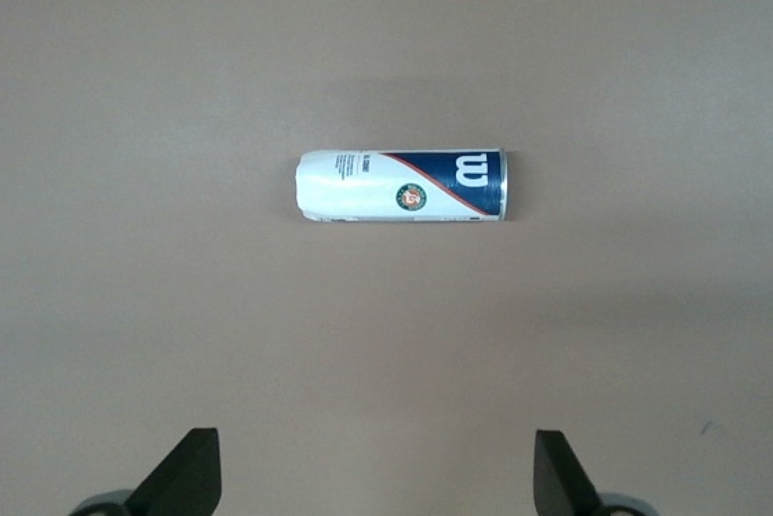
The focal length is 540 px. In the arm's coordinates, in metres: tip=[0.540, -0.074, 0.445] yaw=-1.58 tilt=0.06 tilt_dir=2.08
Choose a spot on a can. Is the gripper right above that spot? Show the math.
Can: pixel (343, 185)
Going straight down, the gripper lands at: (424, 264)
Error right in the picture ≈ -0.077 m
Error up in the picture ≈ 0.089 m
Picture right, in the arm's axes = (cos(yaw), sin(yaw)) = (cos(-1.58), sin(-1.58)) = (-0.009, -1.000)
Picture up, in the arm's axes = (-sin(yaw), cos(yaw)) = (1.000, -0.009)
Move = error right × picture right + error up × picture up = -0.077 × (-0.009, -1.000) + 0.089 × (1.000, -0.009) = (0.090, 0.076) m
Goal = tip + move = (0.540, -0.074) + (0.090, 0.076) = (0.630, 0.002) m
Distance to move = √(0.090² + 0.076²) = 0.118 m
Lined up (within 0.02 m)? 0.118 ≥ 0.02, so no
